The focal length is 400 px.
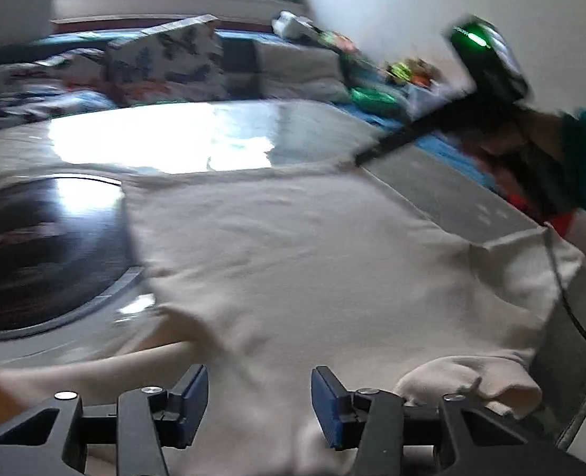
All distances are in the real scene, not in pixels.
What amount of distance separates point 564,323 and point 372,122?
1880 millimetres

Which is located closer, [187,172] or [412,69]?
[187,172]

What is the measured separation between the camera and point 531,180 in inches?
11.92

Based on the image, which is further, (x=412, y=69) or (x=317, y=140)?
(x=412, y=69)

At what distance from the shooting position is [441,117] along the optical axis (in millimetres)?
315

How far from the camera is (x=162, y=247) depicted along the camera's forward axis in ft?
0.930

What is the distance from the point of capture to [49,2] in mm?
1470

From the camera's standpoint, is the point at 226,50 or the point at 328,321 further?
the point at 226,50

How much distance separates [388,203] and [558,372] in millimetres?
246

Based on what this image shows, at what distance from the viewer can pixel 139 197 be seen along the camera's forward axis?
343 mm

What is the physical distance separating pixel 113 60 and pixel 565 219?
2.285 meters

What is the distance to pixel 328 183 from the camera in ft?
1.426

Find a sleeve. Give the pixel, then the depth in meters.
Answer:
[469, 378], 0.195 meters

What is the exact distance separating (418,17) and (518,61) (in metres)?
0.765

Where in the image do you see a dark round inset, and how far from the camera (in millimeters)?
(19, 250), 261 millimeters

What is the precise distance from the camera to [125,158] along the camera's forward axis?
42.5cm

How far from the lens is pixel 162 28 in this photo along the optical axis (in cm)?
177.0

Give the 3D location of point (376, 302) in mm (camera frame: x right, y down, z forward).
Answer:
(59, 44, 270)

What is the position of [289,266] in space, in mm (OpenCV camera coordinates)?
(-3, 21, 291)
